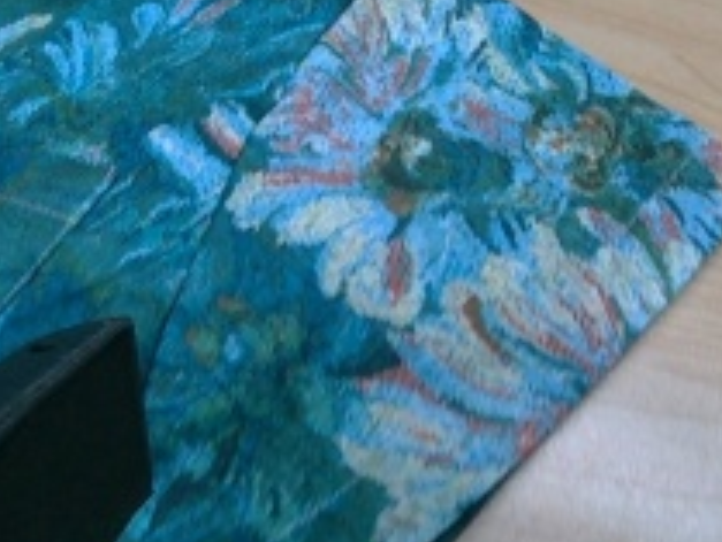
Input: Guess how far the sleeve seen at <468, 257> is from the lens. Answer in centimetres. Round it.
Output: Roughly 16 centimetres
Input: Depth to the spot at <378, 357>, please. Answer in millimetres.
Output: Roughly 150 millimetres
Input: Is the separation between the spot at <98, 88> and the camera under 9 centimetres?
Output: No
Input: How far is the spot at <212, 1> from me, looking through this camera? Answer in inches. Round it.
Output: Roughly 8 inches
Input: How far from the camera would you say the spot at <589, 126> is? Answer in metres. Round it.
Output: Roughly 0.18 metres
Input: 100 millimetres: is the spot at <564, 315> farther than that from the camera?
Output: Yes
